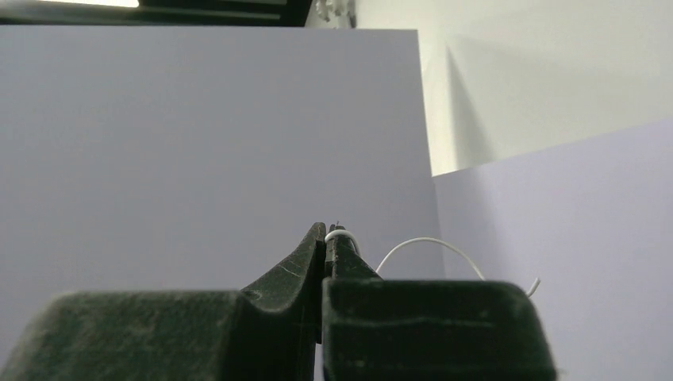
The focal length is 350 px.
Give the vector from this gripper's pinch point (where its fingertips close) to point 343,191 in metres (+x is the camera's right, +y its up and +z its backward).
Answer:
(0.007, 0.013, -0.597)

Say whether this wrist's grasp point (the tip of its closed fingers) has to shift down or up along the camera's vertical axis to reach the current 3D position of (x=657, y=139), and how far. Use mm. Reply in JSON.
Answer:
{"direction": "up", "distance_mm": 69}

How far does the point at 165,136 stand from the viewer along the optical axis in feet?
2.266

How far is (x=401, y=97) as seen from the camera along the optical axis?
80.3 centimetres

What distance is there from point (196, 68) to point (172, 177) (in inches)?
9.30

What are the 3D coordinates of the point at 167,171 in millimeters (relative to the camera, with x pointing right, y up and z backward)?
(-348, 34, -681)

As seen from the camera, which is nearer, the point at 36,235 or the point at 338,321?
the point at 338,321

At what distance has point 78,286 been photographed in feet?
2.042

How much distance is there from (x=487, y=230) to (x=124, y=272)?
67.2 cm

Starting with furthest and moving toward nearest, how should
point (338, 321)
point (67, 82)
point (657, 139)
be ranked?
point (67, 82) → point (657, 139) → point (338, 321)

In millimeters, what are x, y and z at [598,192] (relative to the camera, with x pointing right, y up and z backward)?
(302, -4, -403)

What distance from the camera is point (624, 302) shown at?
0.361 meters

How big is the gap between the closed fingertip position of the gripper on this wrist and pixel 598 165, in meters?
0.407

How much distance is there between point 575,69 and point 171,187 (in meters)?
0.750

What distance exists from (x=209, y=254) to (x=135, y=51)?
446 millimetres

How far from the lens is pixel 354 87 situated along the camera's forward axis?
0.787 metres

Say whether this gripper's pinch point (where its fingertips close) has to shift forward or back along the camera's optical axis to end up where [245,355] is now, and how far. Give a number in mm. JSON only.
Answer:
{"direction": "back", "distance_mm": 112}

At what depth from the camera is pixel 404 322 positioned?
0.031m

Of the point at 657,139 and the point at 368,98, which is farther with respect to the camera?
the point at 368,98

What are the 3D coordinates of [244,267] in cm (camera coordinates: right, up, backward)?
(-19.5, -15.6, -68.6)

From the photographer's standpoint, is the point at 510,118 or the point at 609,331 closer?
the point at 609,331

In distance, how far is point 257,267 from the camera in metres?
0.690

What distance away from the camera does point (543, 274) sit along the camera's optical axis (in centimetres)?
47.3

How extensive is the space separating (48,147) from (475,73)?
89.0 centimetres

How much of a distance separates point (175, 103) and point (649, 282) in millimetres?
792

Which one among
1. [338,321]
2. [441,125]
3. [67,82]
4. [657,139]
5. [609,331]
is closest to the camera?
[338,321]

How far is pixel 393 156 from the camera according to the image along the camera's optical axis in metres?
0.778
